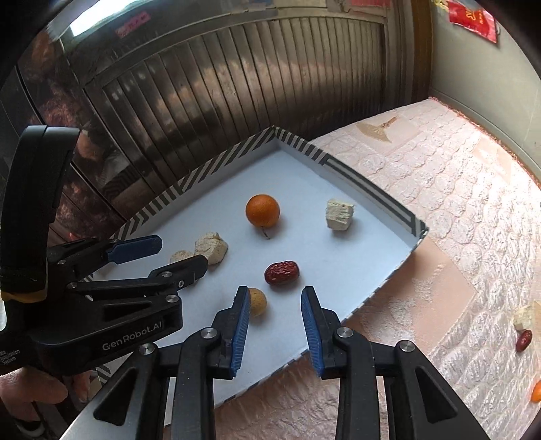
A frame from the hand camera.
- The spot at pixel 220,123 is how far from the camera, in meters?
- Looks like 0.299 m.
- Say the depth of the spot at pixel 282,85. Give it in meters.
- It's roughly 0.298 m from the lens.
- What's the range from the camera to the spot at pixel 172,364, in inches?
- Estimated at 2.5 in.
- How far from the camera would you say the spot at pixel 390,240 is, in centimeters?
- 17.4 cm from the camera.
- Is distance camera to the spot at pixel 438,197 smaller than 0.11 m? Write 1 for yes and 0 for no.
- 0
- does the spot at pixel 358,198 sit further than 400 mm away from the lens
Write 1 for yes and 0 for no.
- 0
